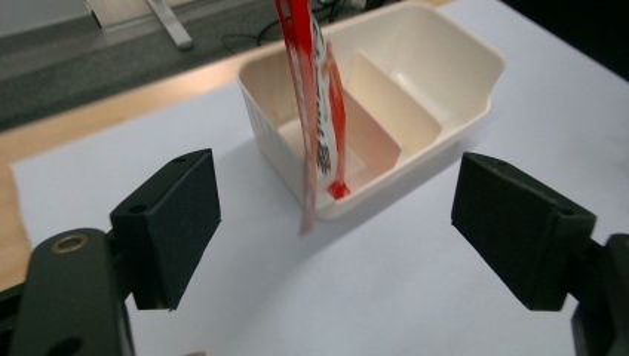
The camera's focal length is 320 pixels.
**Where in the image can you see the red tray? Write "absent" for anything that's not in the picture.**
absent

**Give the pixel coordinates of the tray. Write "absent" for anything that's not in the picture.**
<423, 159>

